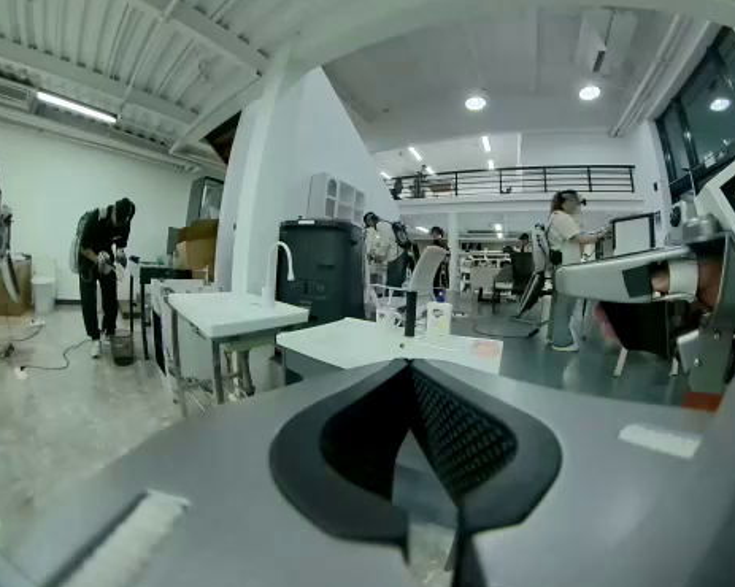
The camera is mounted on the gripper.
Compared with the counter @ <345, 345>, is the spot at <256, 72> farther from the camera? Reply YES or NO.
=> YES
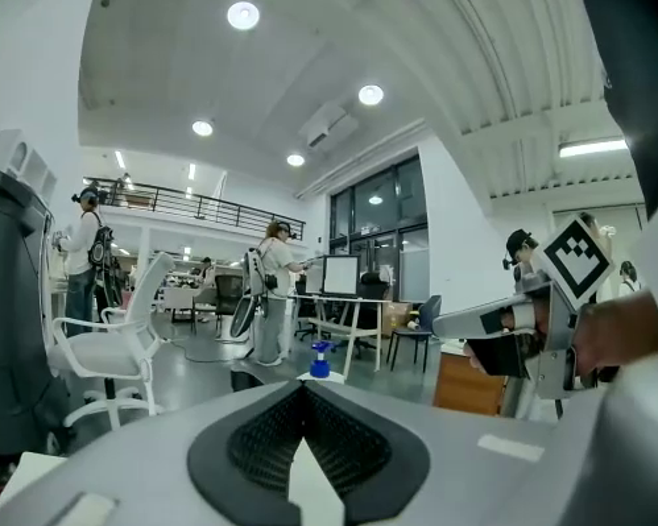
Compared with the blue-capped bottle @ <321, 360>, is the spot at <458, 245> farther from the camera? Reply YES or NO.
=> YES
